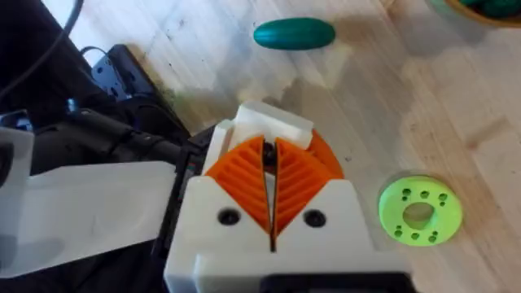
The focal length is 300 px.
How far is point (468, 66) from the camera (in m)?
0.311
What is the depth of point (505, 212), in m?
0.345
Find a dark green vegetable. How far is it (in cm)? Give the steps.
Pixel: (294, 34)
Opposite edges: (253, 33), (335, 33)
Size in the image = 335 - 253 = 82 px
Actual size ≈ 9.0 cm
Distance = focal length × actual size / size in the image = 300 × 9.0 / 82 = 32.9 cm
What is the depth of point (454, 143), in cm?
33.7
